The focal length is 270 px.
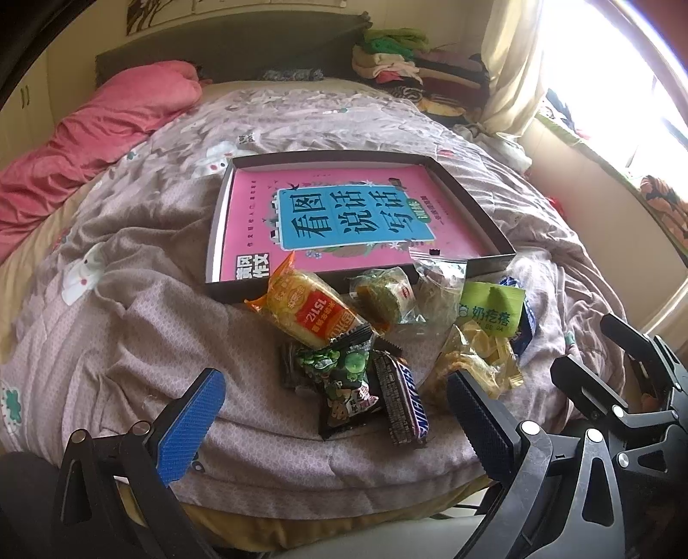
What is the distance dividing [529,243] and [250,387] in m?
0.413

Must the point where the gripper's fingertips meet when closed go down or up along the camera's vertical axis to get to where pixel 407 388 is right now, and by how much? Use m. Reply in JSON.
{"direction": "down", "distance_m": 0.027}

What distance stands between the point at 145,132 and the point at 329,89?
0.954 metres

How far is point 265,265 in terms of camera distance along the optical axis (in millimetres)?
233

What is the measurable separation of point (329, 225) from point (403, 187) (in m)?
0.141

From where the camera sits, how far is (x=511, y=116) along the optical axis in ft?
3.651

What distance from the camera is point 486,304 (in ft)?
0.676

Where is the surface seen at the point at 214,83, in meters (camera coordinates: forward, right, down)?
(1.267, -0.865, -1.475)

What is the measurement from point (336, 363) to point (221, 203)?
8.36 inches

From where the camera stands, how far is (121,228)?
229 mm

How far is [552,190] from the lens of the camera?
1.197m

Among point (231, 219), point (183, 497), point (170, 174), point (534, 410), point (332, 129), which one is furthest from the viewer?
point (332, 129)

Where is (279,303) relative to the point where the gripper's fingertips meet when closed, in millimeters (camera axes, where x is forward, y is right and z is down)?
(34, -37, -29)

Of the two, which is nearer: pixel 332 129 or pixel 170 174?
pixel 170 174

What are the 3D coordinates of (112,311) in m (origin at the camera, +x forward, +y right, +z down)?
(0.171, -0.198, 0.015)

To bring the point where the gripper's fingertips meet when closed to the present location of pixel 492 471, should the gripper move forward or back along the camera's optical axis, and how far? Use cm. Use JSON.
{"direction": "back", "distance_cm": 7.2}

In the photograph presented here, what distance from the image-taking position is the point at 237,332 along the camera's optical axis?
18.0 centimetres

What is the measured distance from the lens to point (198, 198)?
0.267 m

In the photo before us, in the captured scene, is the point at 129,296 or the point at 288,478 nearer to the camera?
the point at 288,478

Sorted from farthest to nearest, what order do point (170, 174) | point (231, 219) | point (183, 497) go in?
point (170, 174)
point (231, 219)
point (183, 497)

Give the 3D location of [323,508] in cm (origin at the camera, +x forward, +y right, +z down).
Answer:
(13.7, -1.0, 14.6)

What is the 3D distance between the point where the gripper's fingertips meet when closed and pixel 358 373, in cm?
2.6

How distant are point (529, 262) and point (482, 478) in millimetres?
267

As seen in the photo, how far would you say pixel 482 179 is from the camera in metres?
0.410

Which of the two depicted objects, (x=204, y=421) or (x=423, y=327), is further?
(x=423, y=327)

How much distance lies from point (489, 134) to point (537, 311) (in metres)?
1.546

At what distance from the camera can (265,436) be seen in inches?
5.73
